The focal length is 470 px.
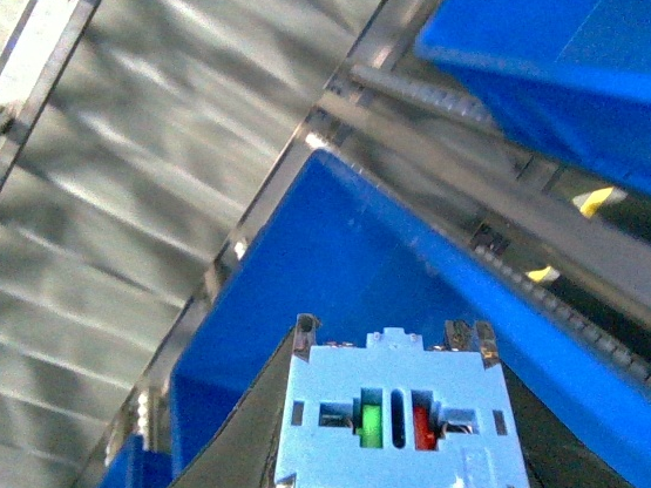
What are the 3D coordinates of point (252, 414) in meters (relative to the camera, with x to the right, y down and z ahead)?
(-0.010, 0.025, 0.068)

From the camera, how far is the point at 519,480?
0.062 m

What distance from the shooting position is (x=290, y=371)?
74 mm

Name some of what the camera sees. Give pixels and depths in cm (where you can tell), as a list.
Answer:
- blue bin (353,299)
- push-button (398,421): 7.3 cm

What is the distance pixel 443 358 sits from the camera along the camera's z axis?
77mm

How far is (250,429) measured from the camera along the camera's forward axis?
2.59 inches

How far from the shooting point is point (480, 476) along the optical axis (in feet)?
0.208

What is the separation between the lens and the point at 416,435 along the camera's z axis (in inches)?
2.76

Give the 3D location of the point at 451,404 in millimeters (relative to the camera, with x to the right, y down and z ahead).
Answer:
(19, 24, 70)

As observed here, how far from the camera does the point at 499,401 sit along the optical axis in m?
0.069

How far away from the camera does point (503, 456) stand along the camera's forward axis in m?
0.064

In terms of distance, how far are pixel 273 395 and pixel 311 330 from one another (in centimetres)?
1.8
